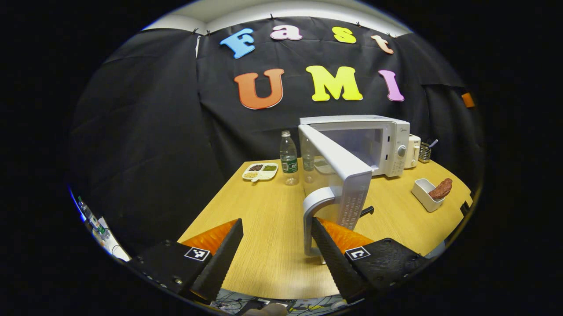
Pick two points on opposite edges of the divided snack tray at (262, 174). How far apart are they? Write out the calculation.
Actual size ≈ 15.3 cm
Opposite edges: (243, 171), (276, 171)
Size in pixels = 276 - 243 = 33 px
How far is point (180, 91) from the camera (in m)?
0.553
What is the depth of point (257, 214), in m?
0.366
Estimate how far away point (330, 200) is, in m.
0.127
